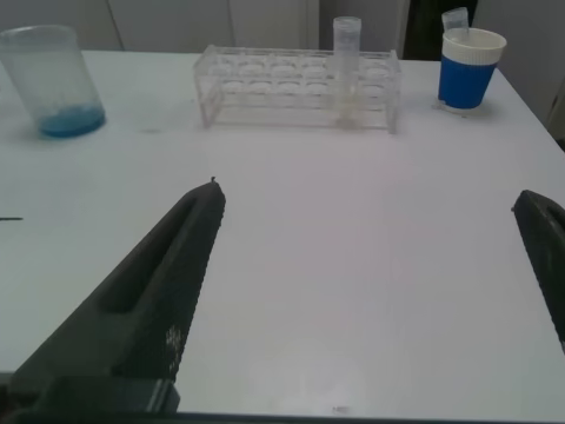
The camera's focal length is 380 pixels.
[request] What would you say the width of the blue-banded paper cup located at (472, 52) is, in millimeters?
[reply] Somewhere near 62 millimeters.
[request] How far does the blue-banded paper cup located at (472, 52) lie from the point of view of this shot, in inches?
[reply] Maybe 17.9 inches.
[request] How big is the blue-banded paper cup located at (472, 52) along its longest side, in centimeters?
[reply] I make the blue-banded paper cup located at (472, 52) about 10.4 centimeters.
